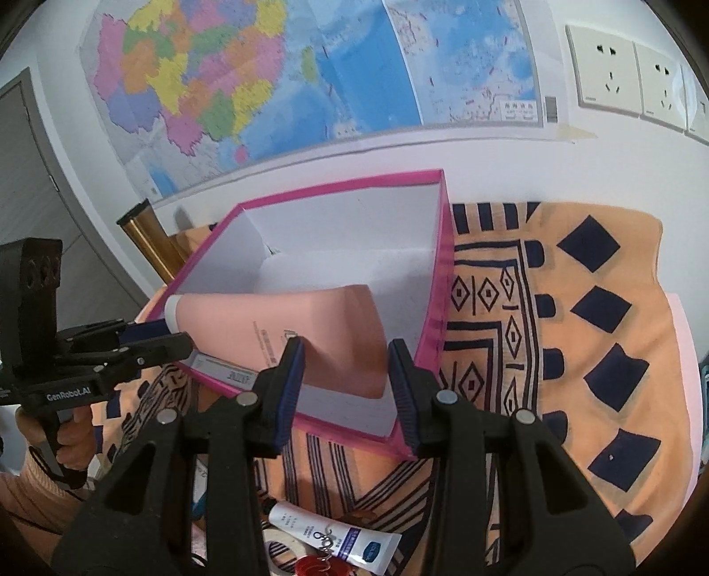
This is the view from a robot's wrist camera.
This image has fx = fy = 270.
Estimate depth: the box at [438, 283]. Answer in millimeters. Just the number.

165

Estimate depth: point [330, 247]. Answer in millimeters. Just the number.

380

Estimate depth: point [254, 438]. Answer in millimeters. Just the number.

63

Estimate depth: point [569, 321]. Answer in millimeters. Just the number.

195

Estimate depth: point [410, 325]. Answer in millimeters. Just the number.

259

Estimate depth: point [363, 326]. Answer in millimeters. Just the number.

116

